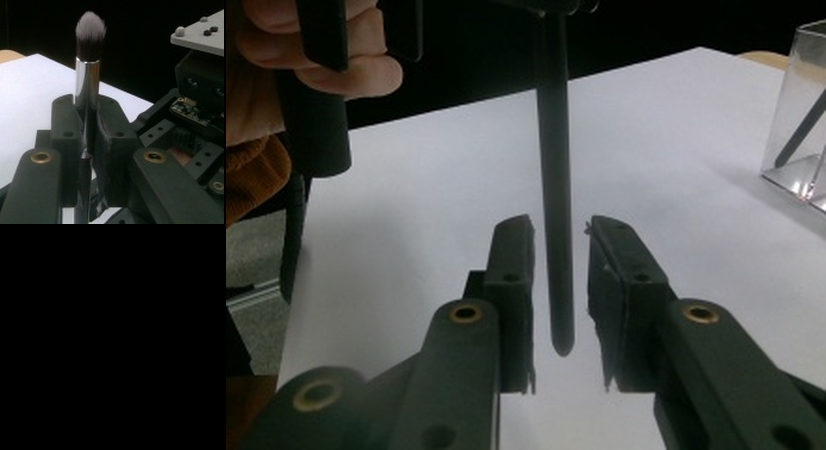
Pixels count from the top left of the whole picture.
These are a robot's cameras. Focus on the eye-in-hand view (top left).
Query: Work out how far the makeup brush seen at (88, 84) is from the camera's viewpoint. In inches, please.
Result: About 3.4 inches from the camera.
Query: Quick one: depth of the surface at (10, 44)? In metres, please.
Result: 1.435 metres or so.
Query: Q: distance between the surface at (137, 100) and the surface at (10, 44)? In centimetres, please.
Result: The distance is about 116.5 centimetres.
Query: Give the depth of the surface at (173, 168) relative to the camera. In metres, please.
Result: Depth: 0.071 metres.
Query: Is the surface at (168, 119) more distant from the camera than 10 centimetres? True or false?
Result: True.
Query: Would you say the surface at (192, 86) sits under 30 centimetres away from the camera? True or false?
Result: True.
